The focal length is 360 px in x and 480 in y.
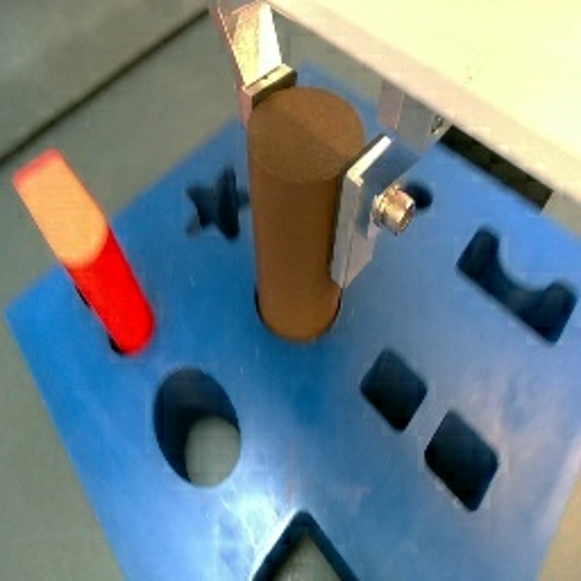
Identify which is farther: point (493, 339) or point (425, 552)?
point (493, 339)

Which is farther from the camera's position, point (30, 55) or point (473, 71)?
point (30, 55)

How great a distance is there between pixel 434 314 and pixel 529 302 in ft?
0.18

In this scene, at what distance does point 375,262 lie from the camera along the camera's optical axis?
0.600 feet

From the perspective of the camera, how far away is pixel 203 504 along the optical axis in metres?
0.14

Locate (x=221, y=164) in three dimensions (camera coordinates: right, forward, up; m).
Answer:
(-0.039, 0.221, 0.060)

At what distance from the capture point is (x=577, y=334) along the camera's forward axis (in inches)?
6.29

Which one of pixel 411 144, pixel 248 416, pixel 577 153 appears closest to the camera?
pixel 577 153

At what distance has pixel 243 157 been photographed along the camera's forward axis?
0.731 feet

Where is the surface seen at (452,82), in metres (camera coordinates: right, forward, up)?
(0.030, 0.062, 0.028)

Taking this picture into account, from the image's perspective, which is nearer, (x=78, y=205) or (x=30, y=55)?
(x=78, y=205)

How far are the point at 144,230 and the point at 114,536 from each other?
11.8 cm

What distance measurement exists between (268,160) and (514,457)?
0.418 ft

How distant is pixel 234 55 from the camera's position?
0.12 metres

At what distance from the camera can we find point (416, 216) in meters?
0.19

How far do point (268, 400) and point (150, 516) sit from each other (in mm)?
57

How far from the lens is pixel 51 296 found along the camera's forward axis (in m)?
0.18

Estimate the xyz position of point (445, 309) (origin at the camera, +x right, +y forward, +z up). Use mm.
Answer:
(77, 169, -6)

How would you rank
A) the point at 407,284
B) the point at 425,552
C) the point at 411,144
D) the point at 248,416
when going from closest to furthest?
the point at 411,144 → the point at 425,552 → the point at 248,416 → the point at 407,284

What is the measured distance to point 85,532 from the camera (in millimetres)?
181

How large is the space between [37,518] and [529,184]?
324mm

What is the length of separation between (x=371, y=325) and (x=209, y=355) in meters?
0.08

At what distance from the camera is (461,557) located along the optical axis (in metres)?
0.12
